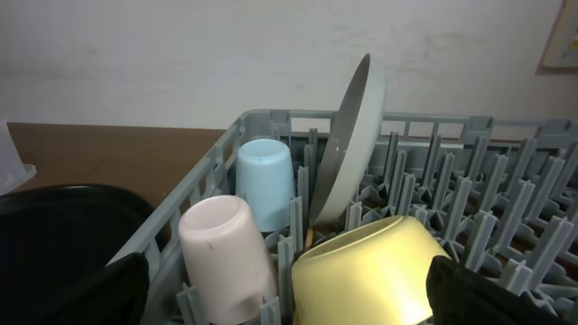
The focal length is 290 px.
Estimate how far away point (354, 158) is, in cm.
22.6
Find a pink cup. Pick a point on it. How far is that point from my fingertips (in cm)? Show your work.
Where the fingertips would meet: at (285, 269), depth ≈ 9.5 cm
Pink cup: at (228, 262), depth ≈ 21.5 cm
Ahead = object depth - fingertip depth = 21.5 - 9.5 = 12.0 cm
Right of the fingertips ≈ -4.3 cm
Down from the fingertips ≈ 3.9 cm
Distance = √(ahead² + right² + down²) = √(12.0² + (-4.3)² + 3.9²) = 13.3 cm
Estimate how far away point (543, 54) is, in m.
0.491
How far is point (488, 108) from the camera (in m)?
0.545
